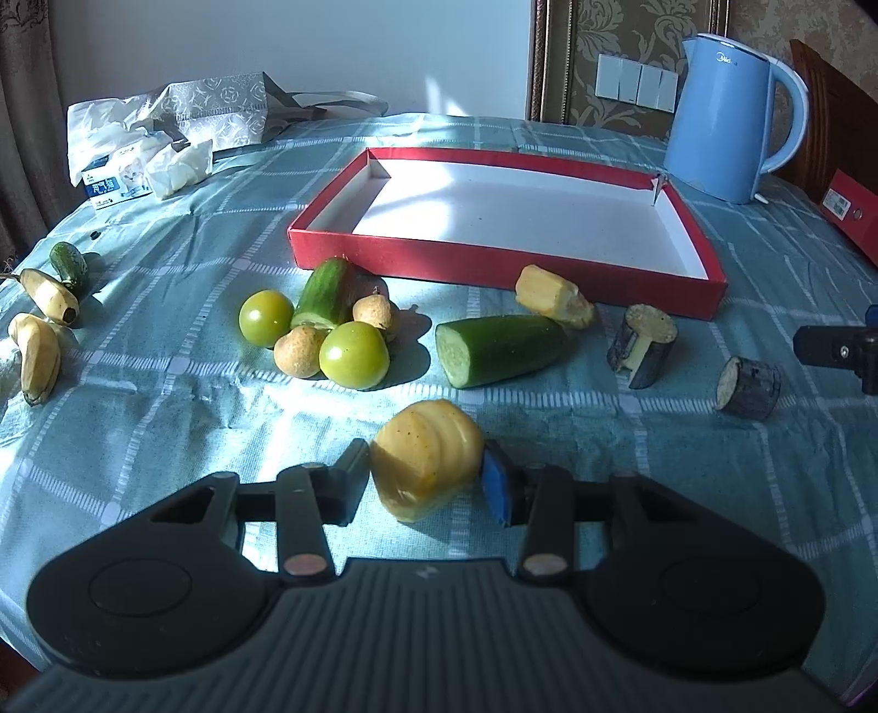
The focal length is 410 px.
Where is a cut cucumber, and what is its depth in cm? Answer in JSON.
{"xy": [486, 350], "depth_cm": 19.6}
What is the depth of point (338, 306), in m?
0.220
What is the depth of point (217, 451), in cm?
18.1
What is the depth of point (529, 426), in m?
0.195
